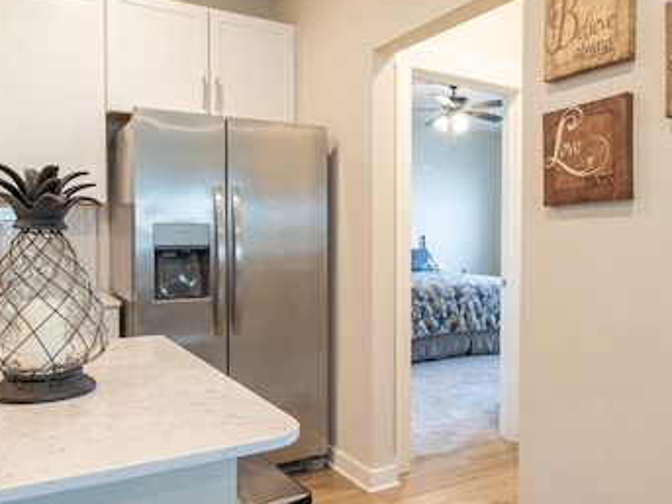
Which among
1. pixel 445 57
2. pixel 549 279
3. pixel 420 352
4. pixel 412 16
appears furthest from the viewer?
pixel 420 352

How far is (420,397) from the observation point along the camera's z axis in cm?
456

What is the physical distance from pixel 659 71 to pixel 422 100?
5.61 meters

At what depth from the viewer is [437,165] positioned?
8.56 meters

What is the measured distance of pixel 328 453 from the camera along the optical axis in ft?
10.6

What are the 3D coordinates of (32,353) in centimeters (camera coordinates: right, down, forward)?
(-55, 19, 114)

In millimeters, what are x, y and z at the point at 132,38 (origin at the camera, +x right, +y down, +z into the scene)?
(-1004, -1055, 3093)

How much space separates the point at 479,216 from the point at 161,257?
6.83m

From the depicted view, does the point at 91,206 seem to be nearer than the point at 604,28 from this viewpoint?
No

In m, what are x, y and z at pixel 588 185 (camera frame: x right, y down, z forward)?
(0.74, -0.19, 1.75)

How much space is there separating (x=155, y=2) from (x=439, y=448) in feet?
9.31

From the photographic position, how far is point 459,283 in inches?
235

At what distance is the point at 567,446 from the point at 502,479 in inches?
50.6

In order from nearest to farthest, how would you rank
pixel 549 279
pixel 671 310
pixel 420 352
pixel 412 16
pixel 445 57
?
pixel 671 310 → pixel 549 279 → pixel 412 16 → pixel 445 57 → pixel 420 352

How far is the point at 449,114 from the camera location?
623cm

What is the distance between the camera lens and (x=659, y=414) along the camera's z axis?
1.59 m

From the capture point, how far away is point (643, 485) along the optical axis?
162 centimetres

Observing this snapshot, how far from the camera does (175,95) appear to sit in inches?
125

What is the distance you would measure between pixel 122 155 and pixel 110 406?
210 cm

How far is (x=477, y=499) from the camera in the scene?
2795mm

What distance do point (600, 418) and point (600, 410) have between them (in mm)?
23

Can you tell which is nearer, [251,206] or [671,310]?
[671,310]
